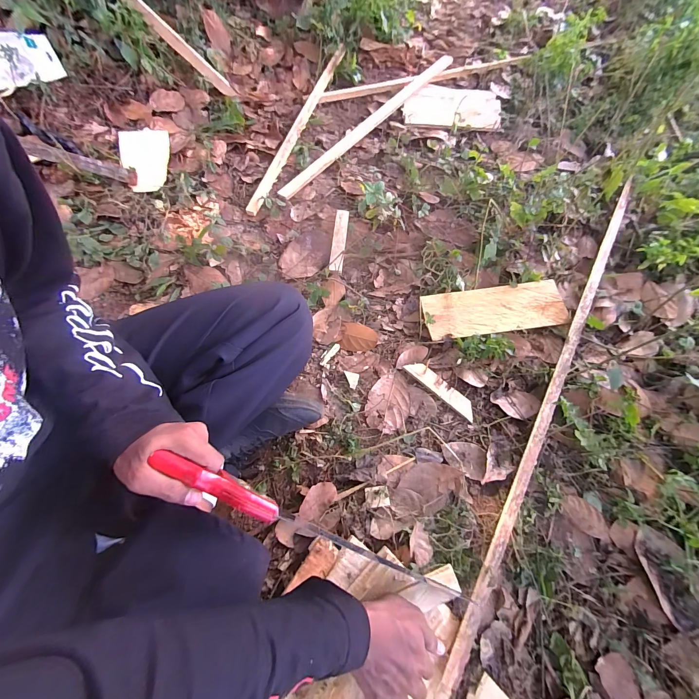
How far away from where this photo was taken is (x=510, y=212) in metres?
0.696

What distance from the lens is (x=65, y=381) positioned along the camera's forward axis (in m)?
0.328

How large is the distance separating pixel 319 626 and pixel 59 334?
40.2 centimetres

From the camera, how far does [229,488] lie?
317 mm

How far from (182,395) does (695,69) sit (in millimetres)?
1571

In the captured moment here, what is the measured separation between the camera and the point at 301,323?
46.3 centimetres

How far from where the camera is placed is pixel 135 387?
36.2cm

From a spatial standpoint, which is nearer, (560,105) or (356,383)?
(356,383)

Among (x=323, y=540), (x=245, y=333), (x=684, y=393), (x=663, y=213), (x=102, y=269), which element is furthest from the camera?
(x=663, y=213)

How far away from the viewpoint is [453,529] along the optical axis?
487 mm

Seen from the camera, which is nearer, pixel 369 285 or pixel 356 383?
pixel 356 383

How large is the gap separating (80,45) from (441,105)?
101.6 cm

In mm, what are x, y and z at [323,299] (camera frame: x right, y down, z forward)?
(-57, -113, 702)

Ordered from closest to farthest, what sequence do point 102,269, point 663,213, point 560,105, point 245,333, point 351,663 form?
point 351,663 < point 245,333 < point 102,269 < point 663,213 < point 560,105

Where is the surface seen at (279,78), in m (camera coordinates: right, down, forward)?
(-0.235, -0.912, 1.050)

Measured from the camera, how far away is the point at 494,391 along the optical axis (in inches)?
23.92

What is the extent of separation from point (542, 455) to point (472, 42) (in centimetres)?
155.7

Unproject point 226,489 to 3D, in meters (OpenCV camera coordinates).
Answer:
(-0.124, 0.141, 0.316)

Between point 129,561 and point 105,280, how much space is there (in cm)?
59.2

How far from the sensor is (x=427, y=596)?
394 mm

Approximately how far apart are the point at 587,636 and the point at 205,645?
534 mm

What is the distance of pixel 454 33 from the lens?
49.91 inches

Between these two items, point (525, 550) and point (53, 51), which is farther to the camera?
point (53, 51)
